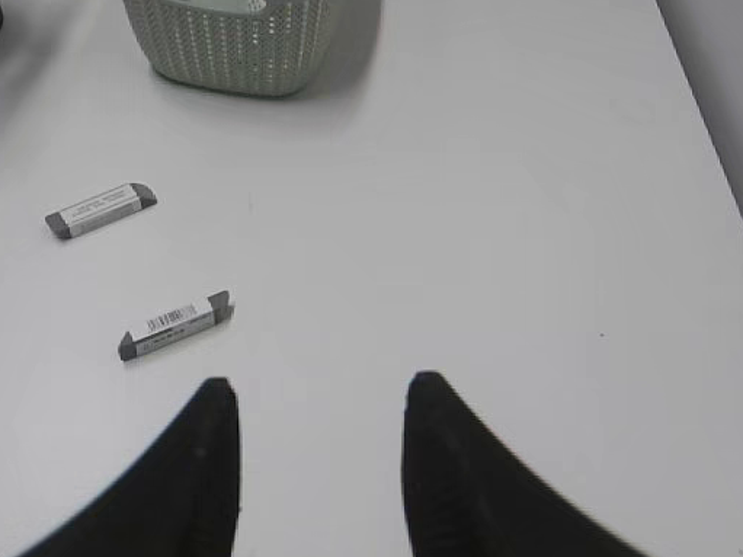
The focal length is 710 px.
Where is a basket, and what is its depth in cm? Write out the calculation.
Position in the image: (234, 25)
Edges: (133, 27), (335, 27)
Size in the image = 335 - 133 = 202 px
Physical size ≈ 13.4 cm
Distance = focal length · physical size / size in the image = 710 · 13.4 / 202 = 47.1 cm
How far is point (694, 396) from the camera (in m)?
0.390
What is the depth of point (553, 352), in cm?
39.9
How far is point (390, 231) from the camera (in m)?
0.443
